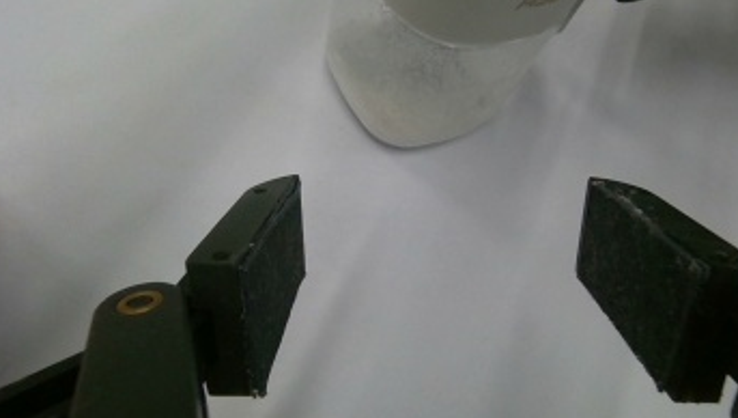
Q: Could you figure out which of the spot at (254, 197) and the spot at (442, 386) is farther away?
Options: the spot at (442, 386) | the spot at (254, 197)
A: the spot at (442, 386)
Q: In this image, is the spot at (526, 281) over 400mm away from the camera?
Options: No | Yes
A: No
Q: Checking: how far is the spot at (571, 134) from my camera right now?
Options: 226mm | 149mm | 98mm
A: 226mm
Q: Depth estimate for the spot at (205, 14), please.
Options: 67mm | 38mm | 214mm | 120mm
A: 214mm
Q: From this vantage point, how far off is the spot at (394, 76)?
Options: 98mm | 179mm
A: 179mm
